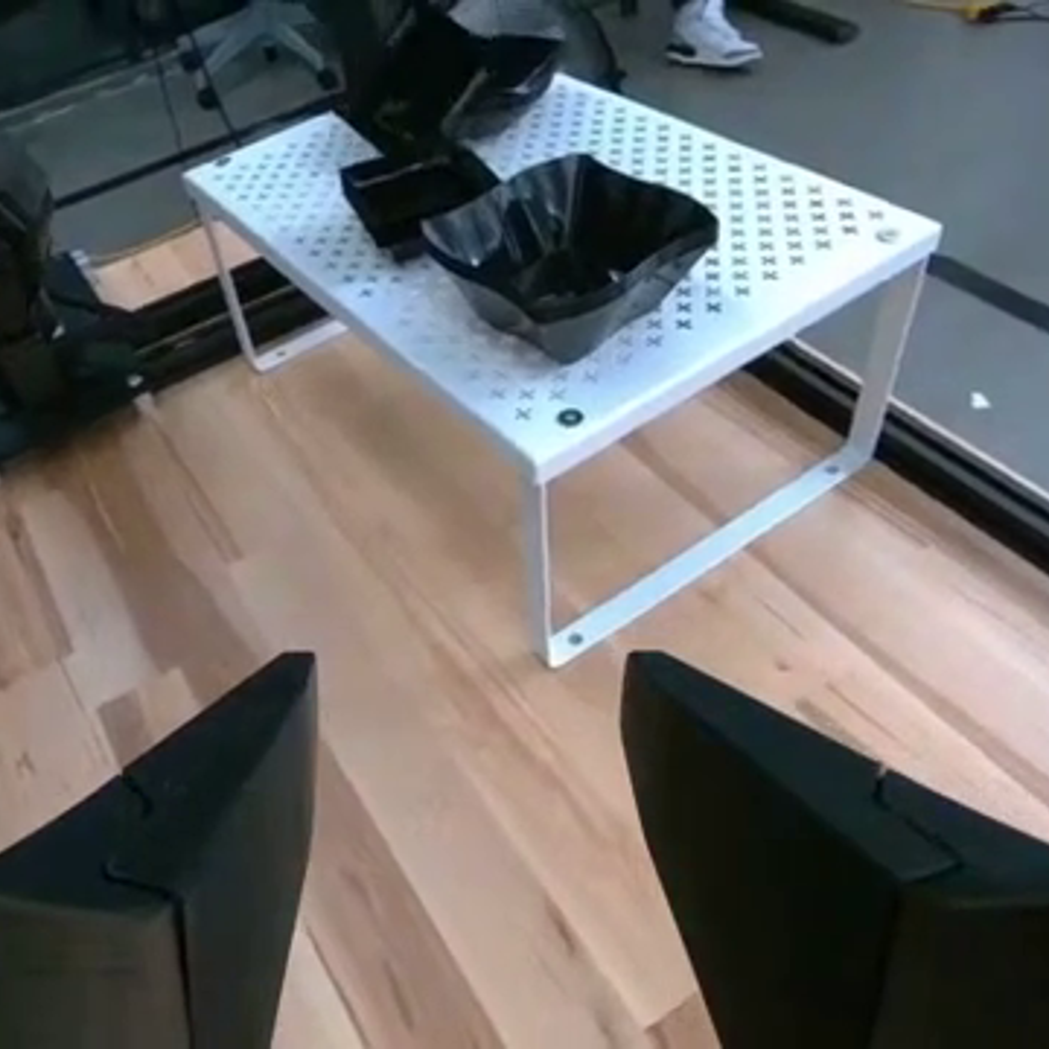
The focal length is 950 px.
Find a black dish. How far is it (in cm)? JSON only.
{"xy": [566, 249], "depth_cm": 40.1}
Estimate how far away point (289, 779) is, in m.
0.087
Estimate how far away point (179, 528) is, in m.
0.538
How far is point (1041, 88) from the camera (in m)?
2.363
